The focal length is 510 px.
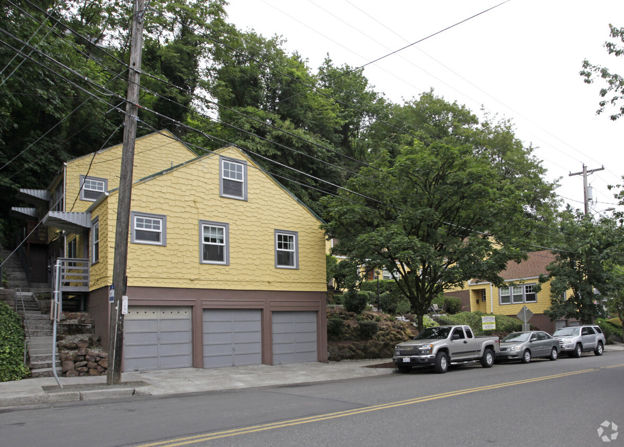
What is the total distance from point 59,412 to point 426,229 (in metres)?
14.6

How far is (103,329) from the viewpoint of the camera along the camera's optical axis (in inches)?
671

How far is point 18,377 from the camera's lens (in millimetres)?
14531

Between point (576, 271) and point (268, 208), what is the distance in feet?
69.2

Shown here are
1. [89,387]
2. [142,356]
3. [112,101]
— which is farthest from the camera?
[112,101]

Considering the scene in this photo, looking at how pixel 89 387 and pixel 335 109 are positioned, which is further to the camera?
pixel 335 109

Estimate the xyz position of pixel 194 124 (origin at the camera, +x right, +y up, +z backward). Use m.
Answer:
(-8.16, 6.87, -35.62)

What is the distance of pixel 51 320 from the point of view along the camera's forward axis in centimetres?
1812

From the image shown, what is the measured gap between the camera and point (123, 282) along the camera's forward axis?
533 inches

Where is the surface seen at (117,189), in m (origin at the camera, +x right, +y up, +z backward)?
(-6.53, 1.15, -17.22)

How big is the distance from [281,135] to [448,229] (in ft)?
51.9

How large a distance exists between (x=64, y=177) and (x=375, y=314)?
1710cm

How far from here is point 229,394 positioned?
41.0 feet

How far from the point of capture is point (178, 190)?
1869cm

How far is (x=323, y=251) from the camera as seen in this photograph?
22.3 m

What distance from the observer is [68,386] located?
42.4ft

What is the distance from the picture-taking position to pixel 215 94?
3512 cm

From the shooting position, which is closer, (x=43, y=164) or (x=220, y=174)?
(x=220, y=174)

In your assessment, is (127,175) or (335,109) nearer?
(127,175)

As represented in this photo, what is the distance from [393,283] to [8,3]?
24.3m

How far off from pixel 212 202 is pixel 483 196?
34.1 ft

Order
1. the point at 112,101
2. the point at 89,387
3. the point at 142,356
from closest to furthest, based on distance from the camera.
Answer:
the point at 89,387 < the point at 142,356 < the point at 112,101

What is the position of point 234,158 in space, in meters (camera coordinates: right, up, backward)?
(-3.07, 2.61, -20.42)
